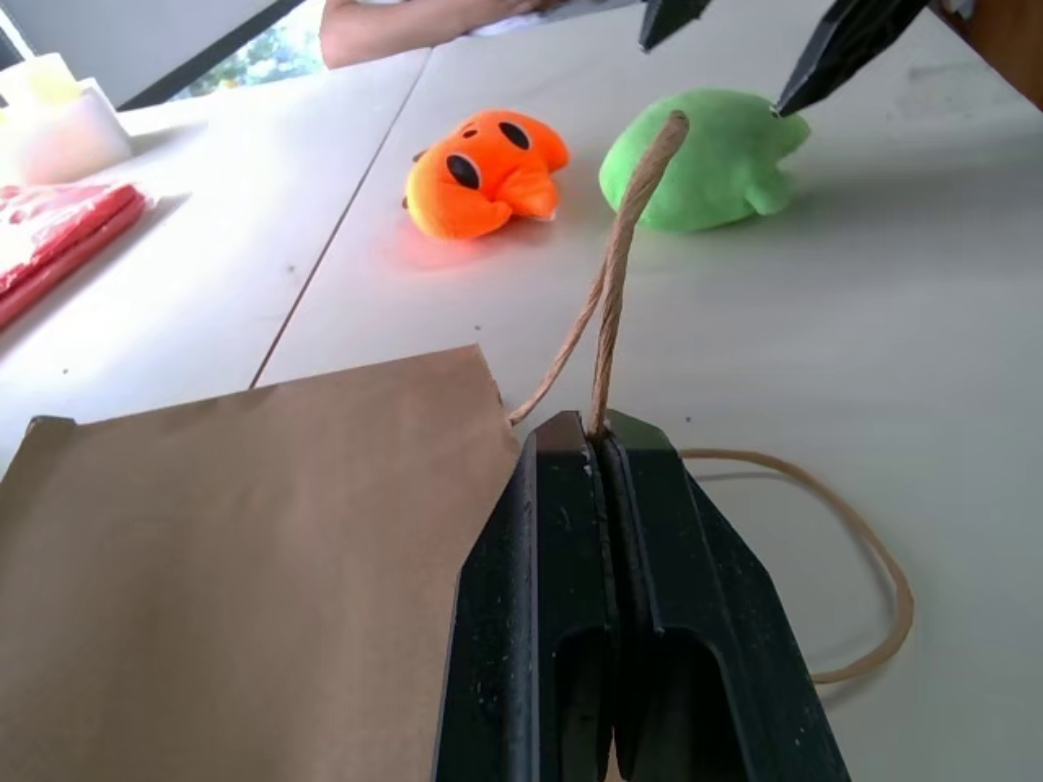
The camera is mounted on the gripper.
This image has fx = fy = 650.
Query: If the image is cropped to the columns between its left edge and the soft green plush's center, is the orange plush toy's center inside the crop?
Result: yes
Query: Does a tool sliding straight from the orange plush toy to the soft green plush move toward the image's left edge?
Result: no
